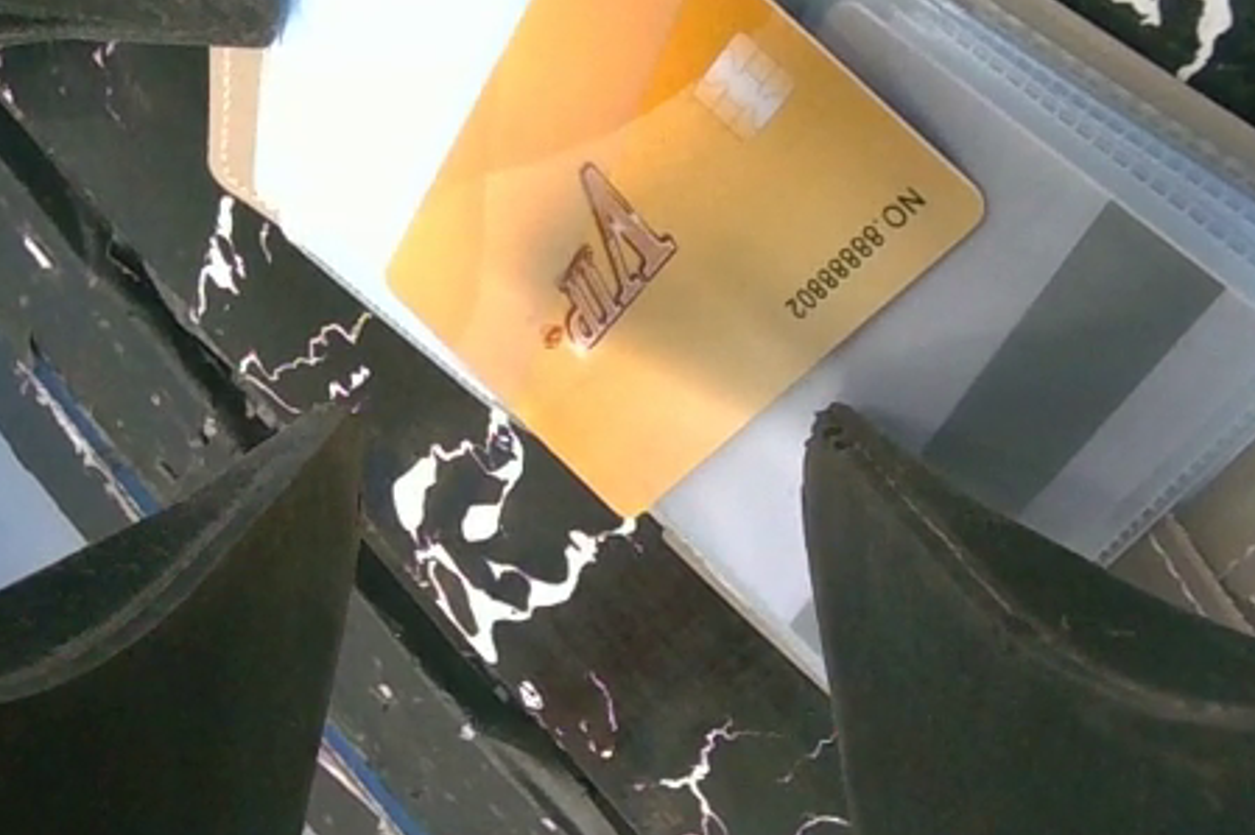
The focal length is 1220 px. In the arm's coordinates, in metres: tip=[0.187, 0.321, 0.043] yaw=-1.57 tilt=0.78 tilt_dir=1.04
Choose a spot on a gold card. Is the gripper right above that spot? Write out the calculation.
Gold card: pixel (686, 208)
Spot straight below the gripper: (664, 364)
Error right in the image ≈ 0.003 m
Error up in the image ≈ 0.025 m
Image right, in the arm's axes = (cos(yaw), sin(yaw)) = (cos(-1.57), sin(-1.57)) = (0.001, -1.000)
Image up, in the arm's axes = (-sin(yaw), cos(yaw)) = (1.000, 0.001)
Move = error right × image right + error up × image up = 0.003 × (0.001, -1.000) + 0.025 × (1.000, 0.001) = (0.025, -0.003) m
Target = tip + move = (0.187, 0.321) + (0.025, -0.003) = (0.212, 0.318) m
Length of the move = √(0.025² + (-0.003)²) = 0.025 m
Lined up (within 0.02 m)? 0.025 ≥ 0.02, so no
